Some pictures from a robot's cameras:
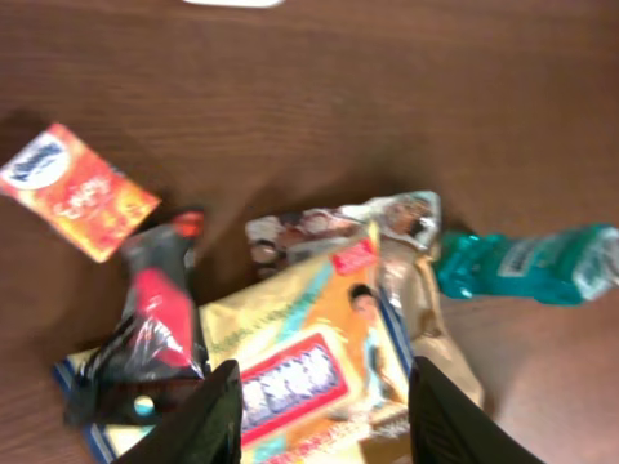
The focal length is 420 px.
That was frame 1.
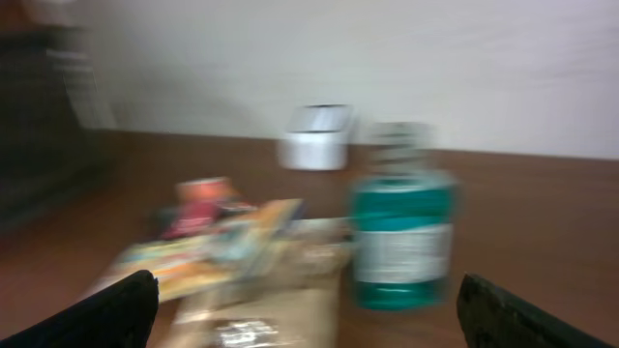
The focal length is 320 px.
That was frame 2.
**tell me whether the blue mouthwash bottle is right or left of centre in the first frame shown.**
Right.

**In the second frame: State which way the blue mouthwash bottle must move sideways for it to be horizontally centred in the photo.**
Left.

